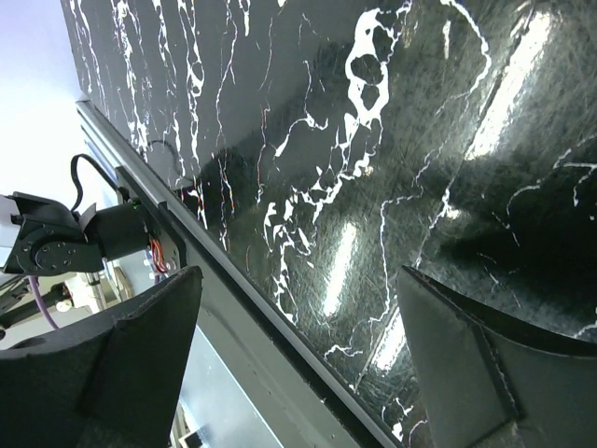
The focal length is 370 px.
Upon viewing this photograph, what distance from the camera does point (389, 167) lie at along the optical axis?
0.511 feet

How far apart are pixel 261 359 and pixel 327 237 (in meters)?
0.17

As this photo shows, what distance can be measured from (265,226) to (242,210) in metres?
0.03

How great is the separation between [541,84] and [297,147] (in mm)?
118

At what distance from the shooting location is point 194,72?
0.858ft

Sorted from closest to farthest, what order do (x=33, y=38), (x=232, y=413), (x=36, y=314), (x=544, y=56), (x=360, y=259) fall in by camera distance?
1. (x=544, y=56)
2. (x=360, y=259)
3. (x=232, y=413)
4. (x=33, y=38)
5. (x=36, y=314)

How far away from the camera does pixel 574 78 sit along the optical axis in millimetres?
98

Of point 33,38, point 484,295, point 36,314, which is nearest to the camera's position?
point 484,295

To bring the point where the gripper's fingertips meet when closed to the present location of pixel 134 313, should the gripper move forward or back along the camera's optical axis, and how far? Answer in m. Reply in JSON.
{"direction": "back", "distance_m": 0.054}

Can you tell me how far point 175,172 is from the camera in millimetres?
353

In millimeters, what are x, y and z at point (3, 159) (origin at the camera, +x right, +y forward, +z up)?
(-494, 596, 114)

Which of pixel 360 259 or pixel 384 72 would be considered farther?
pixel 360 259

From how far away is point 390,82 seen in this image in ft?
0.47

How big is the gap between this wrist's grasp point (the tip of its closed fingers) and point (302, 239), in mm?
74

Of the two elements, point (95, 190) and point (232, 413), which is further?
point (95, 190)

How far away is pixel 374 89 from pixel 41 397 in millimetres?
143

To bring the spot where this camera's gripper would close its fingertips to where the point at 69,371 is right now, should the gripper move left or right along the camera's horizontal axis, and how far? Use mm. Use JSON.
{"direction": "left", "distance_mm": 41}

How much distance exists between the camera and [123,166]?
493 millimetres

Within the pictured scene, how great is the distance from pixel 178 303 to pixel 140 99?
1.027 feet

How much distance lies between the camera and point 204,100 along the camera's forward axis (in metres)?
0.26

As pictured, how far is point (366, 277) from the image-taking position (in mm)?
189

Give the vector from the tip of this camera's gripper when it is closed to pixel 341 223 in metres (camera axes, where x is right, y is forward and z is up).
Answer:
(0.022, 0.041, 0.022)

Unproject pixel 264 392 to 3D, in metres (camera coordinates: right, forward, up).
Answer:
(-0.036, 0.342, -0.155)

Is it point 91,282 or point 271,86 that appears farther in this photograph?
point 91,282

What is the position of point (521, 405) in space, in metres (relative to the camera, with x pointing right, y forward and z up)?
(0.040, 0.067, -0.033)

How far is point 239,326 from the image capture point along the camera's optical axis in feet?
1.12

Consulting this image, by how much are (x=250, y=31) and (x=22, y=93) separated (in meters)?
0.56
